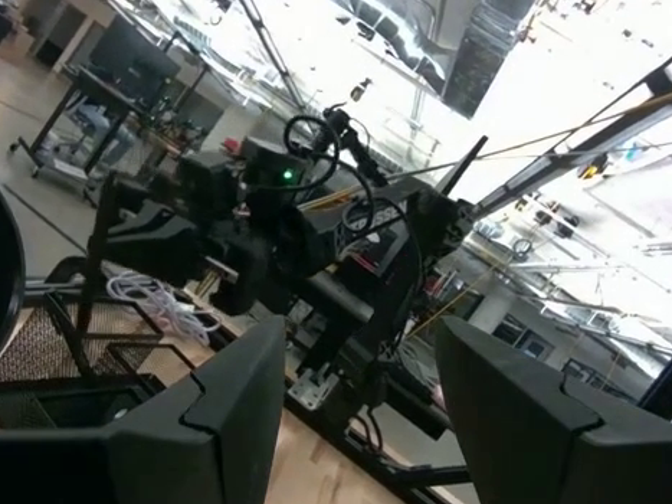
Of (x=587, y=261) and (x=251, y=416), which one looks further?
(x=587, y=261)

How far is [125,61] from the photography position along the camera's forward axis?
12.576 feet

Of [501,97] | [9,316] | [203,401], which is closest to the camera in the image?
[203,401]

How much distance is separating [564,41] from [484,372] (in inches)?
138.49

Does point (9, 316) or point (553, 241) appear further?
point (553, 241)

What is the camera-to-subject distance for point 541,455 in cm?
6.6

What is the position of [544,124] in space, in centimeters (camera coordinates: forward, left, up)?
(377.1, -166.6, 101.9)

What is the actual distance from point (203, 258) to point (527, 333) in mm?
4770

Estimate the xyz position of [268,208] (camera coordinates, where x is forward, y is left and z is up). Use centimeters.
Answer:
(41.1, 6.0, 3.9)

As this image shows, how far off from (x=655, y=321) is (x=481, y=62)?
2.86 m

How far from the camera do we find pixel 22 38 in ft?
14.55

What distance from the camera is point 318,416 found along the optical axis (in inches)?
30.48

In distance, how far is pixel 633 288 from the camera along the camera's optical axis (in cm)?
436.0

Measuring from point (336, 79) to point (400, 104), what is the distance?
67.5 centimetres

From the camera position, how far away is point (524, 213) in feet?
14.86

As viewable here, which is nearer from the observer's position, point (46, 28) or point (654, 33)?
point (654, 33)

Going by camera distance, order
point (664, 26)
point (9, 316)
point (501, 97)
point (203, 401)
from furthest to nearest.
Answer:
point (501, 97) > point (664, 26) > point (9, 316) > point (203, 401)

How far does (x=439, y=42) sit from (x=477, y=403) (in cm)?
393.6

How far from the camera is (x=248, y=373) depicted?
0.242 feet

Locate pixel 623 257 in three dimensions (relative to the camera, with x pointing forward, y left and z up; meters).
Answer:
(4.355, -2.653, -0.047)

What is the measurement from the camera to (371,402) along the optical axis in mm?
749

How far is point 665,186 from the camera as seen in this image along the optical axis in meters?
3.65

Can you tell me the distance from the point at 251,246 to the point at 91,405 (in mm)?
211
